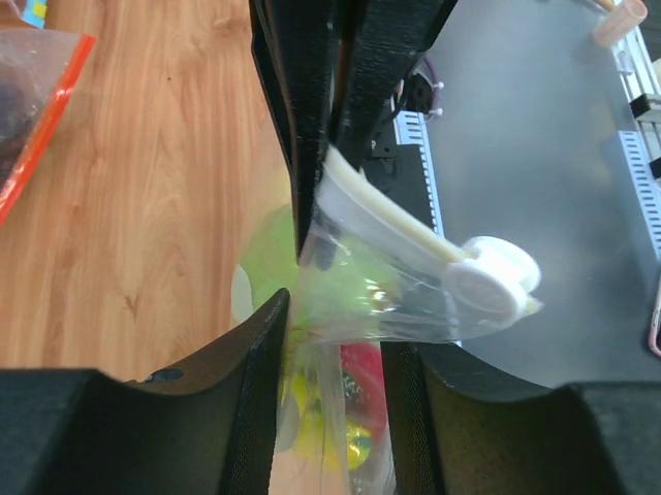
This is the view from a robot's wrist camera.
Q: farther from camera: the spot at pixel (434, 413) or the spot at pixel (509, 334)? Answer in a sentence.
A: Of the spot at pixel (434, 413) and the spot at pixel (509, 334), the one with the larger depth is the spot at pixel (509, 334).
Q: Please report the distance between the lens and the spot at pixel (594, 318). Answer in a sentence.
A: Looking through the camera, the spot at pixel (594, 318) is about 510 millimeters away.
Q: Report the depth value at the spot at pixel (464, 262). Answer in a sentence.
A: In camera coordinates, the spot at pixel (464, 262) has a depth of 85 millimeters.
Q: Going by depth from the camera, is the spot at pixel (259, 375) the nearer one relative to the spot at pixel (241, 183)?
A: yep
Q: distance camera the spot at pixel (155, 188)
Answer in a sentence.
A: The spot at pixel (155, 188) has a depth from the camera of 418 millimeters.
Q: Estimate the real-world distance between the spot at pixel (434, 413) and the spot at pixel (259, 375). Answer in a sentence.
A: The actual distance between the spot at pixel (434, 413) and the spot at pixel (259, 375) is close to 41 millimeters.
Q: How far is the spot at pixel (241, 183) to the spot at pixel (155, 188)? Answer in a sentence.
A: In the real scene, the spot at pixel (241, 183) and the spot at pixel (155, 188) are separated by 88 millimeters, point to point.
